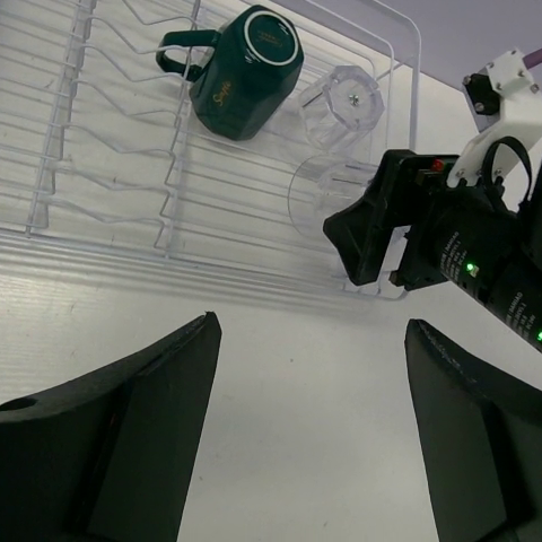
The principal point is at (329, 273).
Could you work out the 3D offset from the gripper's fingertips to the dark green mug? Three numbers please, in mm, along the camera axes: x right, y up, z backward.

(-63, 180, -216)

